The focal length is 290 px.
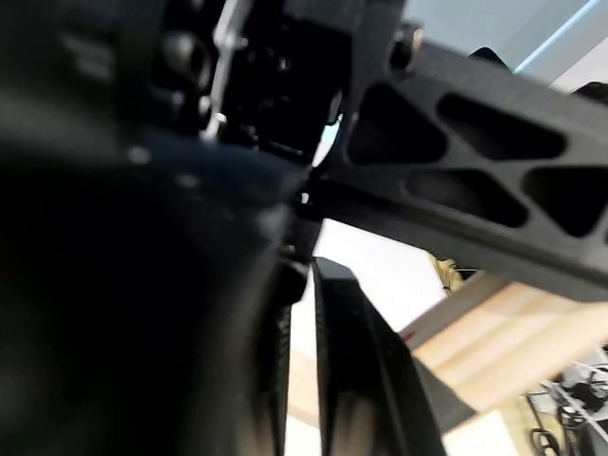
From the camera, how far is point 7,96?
1.86 inches

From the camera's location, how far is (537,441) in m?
0.402

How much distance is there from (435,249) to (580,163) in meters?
0.030

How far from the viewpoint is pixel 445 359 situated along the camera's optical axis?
0.244ft

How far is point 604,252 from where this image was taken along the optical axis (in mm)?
55

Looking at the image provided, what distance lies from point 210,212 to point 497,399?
0.084 m

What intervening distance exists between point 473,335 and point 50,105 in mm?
99

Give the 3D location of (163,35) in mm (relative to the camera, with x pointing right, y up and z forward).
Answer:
(-25, 38, 52)

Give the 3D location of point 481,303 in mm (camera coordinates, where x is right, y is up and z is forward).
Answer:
(41, -14, 66)

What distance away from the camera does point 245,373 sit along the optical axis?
5.8cm

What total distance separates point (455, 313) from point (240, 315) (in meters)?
0.052

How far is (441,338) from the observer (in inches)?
2.84

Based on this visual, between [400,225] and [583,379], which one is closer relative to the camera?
[400,225]

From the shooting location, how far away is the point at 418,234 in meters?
0.057

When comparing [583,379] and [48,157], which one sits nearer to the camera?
[48,157]

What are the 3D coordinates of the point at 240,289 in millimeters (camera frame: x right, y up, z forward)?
(-13, -9, 59)

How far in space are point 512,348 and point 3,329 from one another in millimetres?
101

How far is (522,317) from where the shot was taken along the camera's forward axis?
63mm

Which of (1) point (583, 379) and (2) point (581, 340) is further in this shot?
(1) point (583, 379)

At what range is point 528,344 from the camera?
2.57 inches
